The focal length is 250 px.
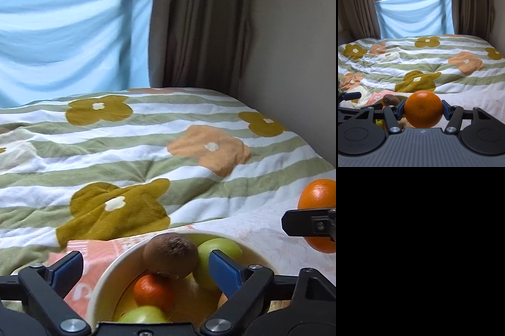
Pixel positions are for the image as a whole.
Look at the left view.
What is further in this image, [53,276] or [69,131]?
[69,131]

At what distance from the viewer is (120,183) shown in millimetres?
655

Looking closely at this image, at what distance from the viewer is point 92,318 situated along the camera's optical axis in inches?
6.54

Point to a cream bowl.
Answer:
[111, 276]

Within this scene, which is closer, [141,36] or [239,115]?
[239,115]

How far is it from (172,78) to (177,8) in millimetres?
444

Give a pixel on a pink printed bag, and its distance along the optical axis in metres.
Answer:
[102, 256], 0.251 metres

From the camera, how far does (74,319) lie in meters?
0.057

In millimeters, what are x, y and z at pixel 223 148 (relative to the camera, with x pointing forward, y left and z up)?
(837, -190, 69)

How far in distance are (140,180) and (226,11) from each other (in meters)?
1.212

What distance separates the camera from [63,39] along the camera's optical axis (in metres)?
1.143

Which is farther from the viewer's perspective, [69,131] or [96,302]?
[69,131]

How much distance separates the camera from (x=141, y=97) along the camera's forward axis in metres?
1.081

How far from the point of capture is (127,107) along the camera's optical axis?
983 mm

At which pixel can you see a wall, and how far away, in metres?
[332, 69], 0.869 metres

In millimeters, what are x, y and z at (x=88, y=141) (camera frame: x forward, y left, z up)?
(784, 264, 91)

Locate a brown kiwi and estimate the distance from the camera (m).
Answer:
(171,255), 0.195 m

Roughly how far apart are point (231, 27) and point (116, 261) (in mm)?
1503

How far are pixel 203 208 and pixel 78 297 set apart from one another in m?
0.441

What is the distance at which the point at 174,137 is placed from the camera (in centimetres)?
86.8

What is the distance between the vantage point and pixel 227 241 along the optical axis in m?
0.233

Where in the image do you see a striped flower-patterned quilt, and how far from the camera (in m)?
[85, 155], 0.734 m

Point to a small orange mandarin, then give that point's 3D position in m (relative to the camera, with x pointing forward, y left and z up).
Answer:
(152, 291), at (0.196, 0.012, -0.108)
